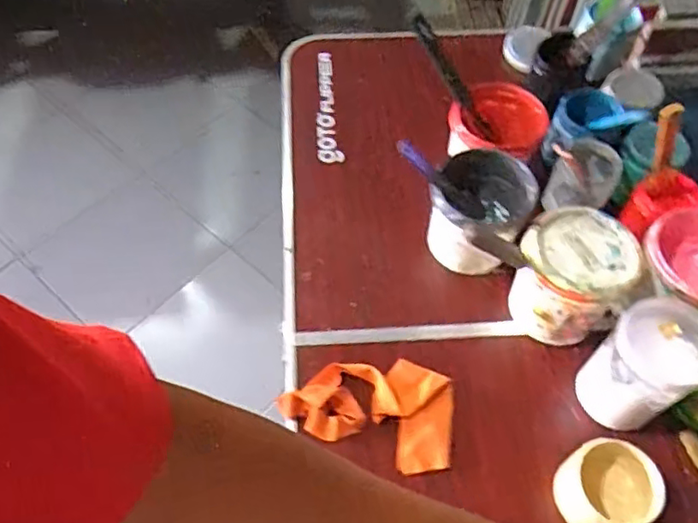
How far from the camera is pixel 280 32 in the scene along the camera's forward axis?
195.5 cm

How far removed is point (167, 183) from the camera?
185.5cm

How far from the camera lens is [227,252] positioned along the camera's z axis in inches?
62.47

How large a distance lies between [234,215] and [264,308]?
0.389m

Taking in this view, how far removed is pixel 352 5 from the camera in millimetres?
2215

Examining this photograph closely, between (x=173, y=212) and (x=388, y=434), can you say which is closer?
(x=388, y=434)

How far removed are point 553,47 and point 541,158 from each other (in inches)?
7.24

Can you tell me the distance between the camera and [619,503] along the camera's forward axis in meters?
0.676

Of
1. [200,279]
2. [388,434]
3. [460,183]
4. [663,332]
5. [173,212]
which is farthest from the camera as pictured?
[173,212]

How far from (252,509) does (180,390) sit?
3.27 inches

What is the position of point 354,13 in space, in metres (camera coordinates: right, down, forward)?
(0.020, -0.901, 2.226)

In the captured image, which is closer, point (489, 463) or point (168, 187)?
point (489, 463)

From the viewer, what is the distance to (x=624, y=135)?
86.4cm

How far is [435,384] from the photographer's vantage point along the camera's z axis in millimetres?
735

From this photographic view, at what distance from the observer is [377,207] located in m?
0.921

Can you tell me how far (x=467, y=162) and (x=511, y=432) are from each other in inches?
13.56

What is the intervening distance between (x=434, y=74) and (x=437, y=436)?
659 millimetres

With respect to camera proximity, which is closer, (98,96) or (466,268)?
(466,268)

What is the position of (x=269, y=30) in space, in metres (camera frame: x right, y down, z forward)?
(-0.252, -0.728, 1.933)

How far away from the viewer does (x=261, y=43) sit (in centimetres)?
192.2

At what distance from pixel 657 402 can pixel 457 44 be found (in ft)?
2.318

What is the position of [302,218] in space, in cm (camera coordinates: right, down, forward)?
(-6.7, -6.2, 88.4)

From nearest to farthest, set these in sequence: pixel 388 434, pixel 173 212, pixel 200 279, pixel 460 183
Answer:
pixel 388 434 < pixel 460 183 < pixel 200 279 < pixel 173 212
